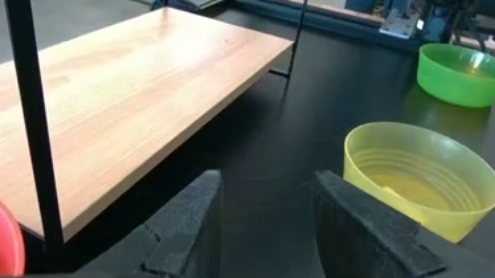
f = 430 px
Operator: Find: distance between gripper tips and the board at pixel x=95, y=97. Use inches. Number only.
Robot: 11.6
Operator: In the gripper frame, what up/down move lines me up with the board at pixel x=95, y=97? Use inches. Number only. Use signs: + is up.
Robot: -2.3
